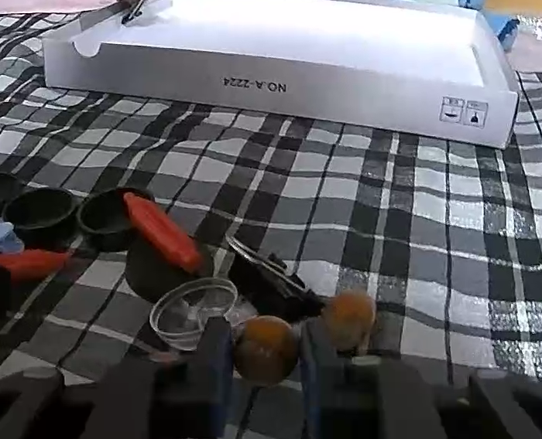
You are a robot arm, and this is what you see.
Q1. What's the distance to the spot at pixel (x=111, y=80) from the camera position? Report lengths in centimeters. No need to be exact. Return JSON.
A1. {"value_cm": 34}

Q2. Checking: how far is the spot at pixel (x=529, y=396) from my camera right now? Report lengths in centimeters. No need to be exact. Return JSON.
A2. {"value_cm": 8}

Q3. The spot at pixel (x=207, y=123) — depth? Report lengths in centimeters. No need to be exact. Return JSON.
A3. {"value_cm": 32}

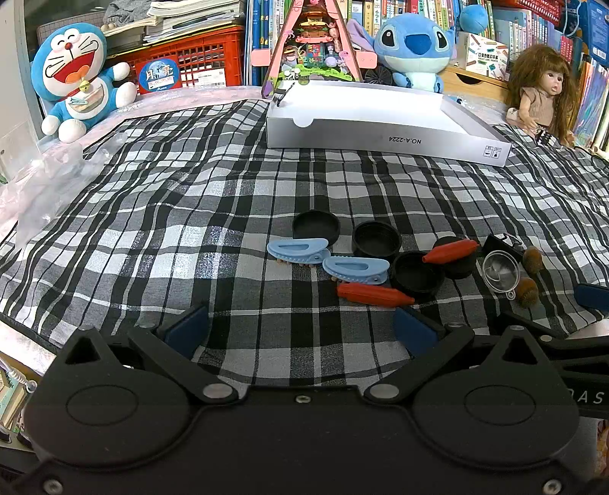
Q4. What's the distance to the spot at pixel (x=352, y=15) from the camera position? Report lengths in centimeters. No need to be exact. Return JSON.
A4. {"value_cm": 46}

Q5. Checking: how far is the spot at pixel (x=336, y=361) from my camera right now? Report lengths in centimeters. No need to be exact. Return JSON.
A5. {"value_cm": 13}

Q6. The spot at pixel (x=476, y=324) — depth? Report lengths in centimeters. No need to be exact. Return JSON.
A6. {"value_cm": 14}

